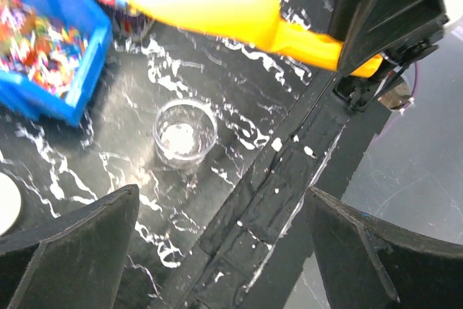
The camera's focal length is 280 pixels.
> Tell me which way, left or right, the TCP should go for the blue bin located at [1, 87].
left
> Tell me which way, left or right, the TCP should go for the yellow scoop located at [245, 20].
right
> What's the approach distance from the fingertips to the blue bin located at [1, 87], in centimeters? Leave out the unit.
15.8
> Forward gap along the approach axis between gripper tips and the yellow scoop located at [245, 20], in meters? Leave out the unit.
0.106
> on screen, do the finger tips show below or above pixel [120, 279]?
above
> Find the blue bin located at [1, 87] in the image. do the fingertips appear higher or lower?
lower
